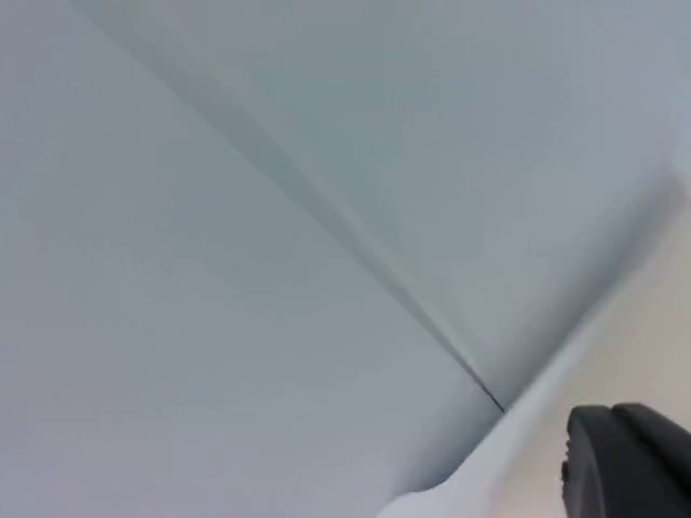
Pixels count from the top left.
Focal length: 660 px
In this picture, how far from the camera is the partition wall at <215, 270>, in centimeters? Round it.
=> 43 cm
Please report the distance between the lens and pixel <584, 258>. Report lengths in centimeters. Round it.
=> 64 cm
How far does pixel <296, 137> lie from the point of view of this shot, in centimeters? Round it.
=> 42 cm
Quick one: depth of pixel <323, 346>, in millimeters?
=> 505 mm
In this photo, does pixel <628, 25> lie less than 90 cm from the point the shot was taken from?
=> Yes
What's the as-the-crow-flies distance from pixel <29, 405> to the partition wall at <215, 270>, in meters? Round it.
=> 0.14 m
